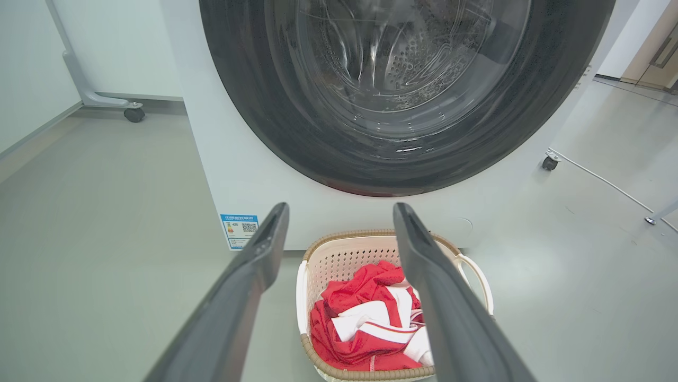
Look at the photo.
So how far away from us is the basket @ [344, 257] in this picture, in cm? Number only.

51

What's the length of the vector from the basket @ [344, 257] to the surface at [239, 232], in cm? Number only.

22

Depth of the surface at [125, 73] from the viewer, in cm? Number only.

99

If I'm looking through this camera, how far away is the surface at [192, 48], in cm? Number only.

31

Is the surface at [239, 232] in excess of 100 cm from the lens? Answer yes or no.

No.

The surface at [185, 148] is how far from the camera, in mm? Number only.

907

